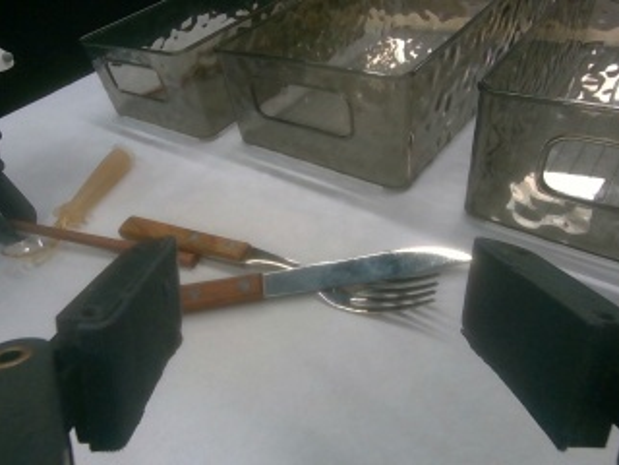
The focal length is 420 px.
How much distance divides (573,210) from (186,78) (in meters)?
0.268

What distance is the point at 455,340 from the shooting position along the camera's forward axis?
0.191 meters

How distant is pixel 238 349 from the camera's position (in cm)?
20.2

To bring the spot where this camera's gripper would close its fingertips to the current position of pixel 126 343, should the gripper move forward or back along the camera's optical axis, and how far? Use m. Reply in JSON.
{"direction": "back", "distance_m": 0.044}

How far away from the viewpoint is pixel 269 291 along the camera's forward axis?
0.712 feet

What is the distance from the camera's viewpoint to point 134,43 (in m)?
0.415

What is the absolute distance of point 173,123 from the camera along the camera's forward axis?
0.367 meters

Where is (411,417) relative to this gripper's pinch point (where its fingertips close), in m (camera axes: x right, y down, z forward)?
(0.038, 0.067, 0.056)

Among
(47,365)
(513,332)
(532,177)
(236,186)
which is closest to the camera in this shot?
(47,365)

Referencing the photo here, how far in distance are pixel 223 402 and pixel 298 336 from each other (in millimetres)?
46

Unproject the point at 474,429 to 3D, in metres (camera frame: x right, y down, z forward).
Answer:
(0.063, 0.075, 0.163)

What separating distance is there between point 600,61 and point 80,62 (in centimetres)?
70.6

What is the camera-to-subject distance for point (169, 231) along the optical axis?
25.9 centimetres

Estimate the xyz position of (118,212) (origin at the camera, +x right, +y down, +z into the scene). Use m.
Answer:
(-0.139, -0.015, 0.298)

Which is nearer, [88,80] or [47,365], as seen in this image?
[47,365]

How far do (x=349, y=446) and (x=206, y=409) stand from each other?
0.063 meters

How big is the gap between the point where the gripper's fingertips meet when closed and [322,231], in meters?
0.142

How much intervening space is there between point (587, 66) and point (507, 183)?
0.708 feet

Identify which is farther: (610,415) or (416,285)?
(416,285)

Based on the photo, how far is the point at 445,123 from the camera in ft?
0.912

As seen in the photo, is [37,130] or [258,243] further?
[37,130]

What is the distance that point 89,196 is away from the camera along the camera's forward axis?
308 mm

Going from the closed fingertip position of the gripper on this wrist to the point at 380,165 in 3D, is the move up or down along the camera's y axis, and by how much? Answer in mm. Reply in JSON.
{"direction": "up", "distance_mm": 48}

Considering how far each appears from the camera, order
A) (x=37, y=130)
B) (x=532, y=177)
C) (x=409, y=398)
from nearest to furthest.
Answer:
1. (x=409, y=398)
2. (x=532, y=177)
3. (x=37, y=130)

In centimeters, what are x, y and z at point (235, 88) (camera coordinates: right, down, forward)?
(-5.5, -10.5, 30.4)

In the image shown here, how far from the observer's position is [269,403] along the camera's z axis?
18.0 cm

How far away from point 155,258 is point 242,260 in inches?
5.94
